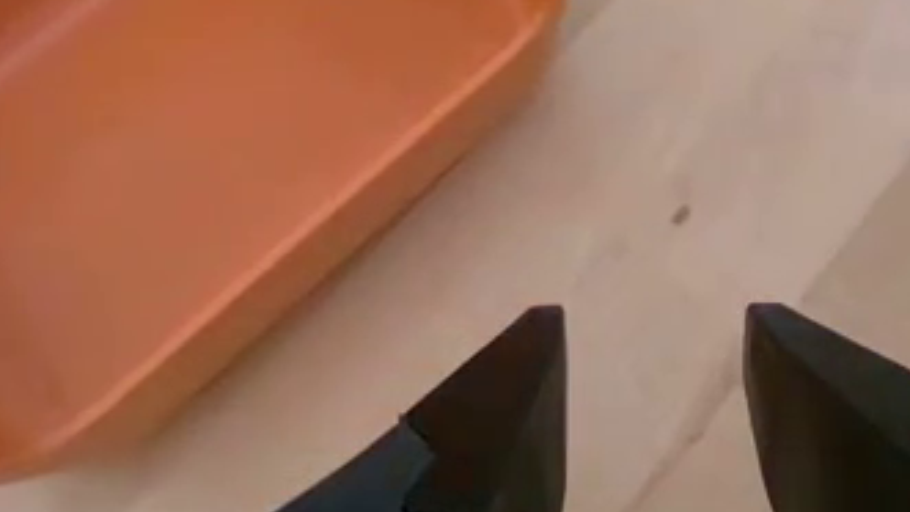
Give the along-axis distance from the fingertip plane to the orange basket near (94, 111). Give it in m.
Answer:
0.143 m
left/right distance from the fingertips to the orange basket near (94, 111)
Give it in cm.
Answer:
left 14.2 cm
